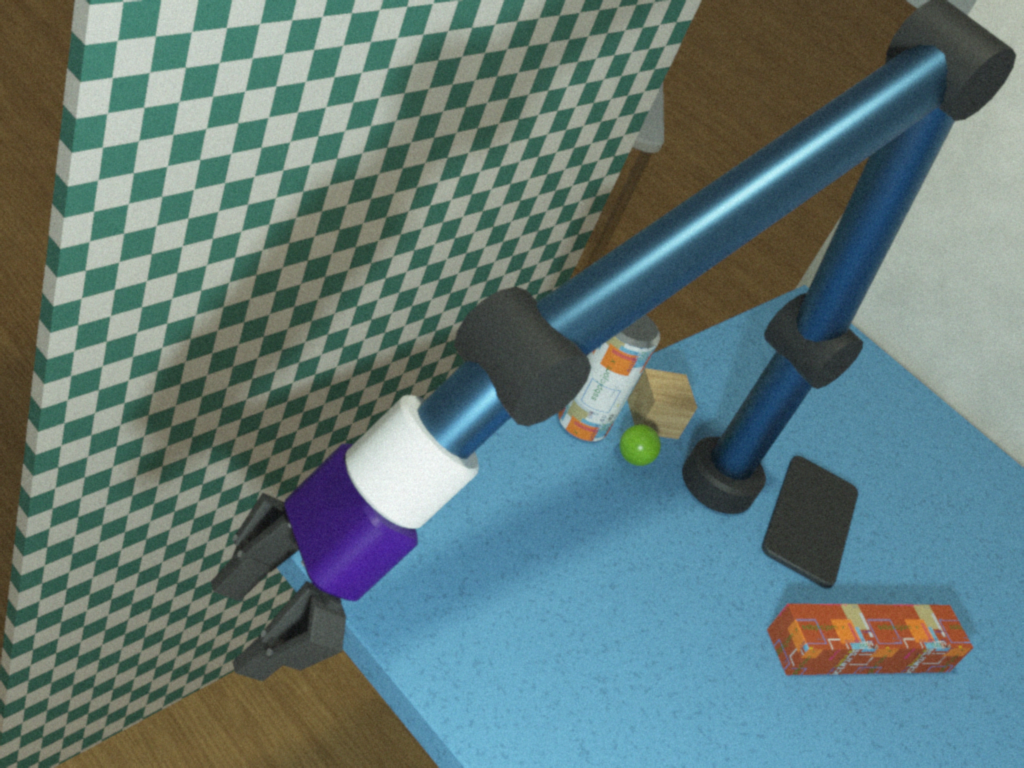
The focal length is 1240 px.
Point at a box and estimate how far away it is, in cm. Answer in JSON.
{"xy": [868, 639], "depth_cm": 107.1}
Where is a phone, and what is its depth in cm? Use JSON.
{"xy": [811, 521], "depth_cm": 121.0}
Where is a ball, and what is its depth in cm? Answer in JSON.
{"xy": [640, 445], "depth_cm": 116.8}
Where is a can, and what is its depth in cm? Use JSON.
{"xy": [610, 381], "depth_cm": 113.9}
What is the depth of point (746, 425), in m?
1.14
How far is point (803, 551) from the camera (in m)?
1.17
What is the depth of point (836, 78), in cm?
455.1
